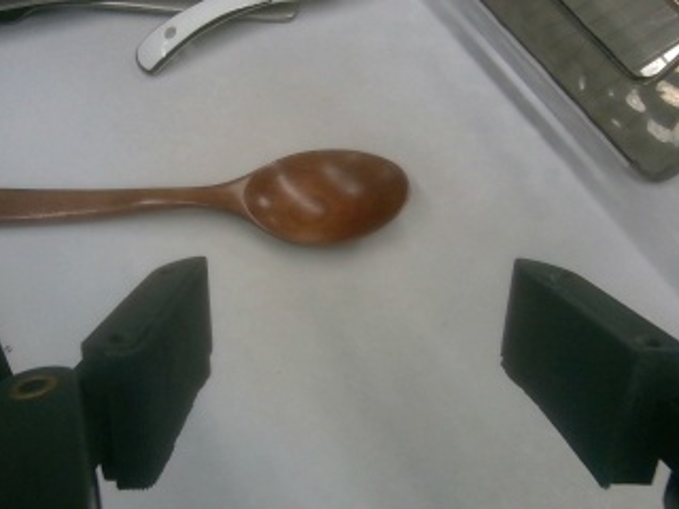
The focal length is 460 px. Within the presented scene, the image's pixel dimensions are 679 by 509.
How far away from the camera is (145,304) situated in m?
0.08

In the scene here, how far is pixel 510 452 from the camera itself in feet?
0.57

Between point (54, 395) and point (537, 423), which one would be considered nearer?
point (54, 395)

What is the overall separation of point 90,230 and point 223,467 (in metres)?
0.11

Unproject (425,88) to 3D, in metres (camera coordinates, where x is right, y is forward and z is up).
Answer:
(0.040, 0.218, 0.078)

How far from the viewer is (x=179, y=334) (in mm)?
79

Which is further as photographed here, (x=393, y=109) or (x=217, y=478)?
(x=393, y=109)

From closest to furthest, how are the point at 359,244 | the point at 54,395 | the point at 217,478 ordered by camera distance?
the point at 54,395 → the point at 217,478 → the point at 359,244

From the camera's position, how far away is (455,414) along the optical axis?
178 mm

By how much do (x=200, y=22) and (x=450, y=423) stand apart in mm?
203

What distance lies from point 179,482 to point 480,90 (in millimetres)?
210

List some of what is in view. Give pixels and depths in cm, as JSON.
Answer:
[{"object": "counter", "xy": [312, 350], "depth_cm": 18.1}]

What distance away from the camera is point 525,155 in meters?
0.21

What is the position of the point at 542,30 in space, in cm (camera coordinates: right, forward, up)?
(9.0, 20.9, 10.0)

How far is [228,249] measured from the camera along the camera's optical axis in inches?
7.52

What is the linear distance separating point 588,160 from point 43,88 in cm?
25.3

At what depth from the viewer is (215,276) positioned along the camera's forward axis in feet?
0.61

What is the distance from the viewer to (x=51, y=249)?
0.612 ft
